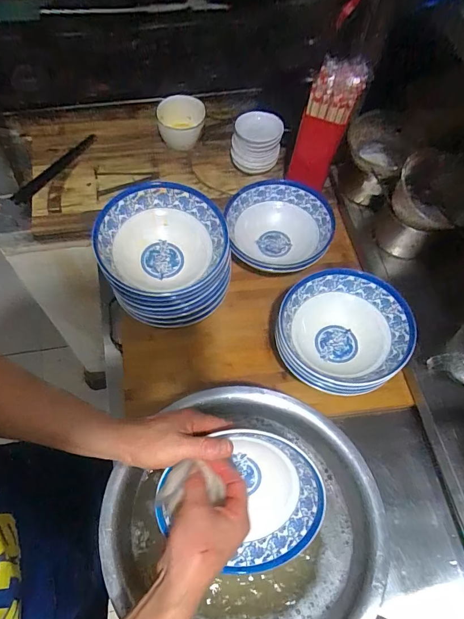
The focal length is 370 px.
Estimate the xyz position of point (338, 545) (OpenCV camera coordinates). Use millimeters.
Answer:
(144, 320, 463)

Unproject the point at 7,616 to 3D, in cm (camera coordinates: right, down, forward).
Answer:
(-18.2, 24.8, 24.8)

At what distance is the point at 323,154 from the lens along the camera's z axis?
75.5 cm

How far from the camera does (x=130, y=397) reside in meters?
0.59

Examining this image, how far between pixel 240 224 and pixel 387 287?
29.2cm

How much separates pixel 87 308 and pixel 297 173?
25.91 inches

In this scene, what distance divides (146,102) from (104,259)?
0.50 metres

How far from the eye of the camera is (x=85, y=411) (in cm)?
37.8

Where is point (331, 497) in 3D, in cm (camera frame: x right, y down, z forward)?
(14.1, 26.9, 49.9)

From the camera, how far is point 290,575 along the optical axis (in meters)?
0.43

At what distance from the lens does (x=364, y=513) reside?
0.45 m

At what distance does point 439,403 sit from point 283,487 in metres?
0.30

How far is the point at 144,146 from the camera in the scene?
0.88 m

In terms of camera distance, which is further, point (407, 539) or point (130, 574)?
point (407, 539)

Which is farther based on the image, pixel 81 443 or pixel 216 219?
pixel 216 219

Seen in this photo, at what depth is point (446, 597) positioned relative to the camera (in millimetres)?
492

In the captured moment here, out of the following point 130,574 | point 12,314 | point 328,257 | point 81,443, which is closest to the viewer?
point 81,443

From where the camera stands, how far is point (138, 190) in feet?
2.01

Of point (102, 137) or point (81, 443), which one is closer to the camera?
point (81, 443)

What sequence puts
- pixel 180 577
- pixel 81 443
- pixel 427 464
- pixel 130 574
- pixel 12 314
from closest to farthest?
pixel 180 577 → pixel 81 443 → pixel 130 574 → pixel 427 464 → pixel 12 314

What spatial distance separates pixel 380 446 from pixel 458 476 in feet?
0.37

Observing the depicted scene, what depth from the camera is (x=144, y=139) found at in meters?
0.88

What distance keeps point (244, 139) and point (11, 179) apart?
0.51 metres
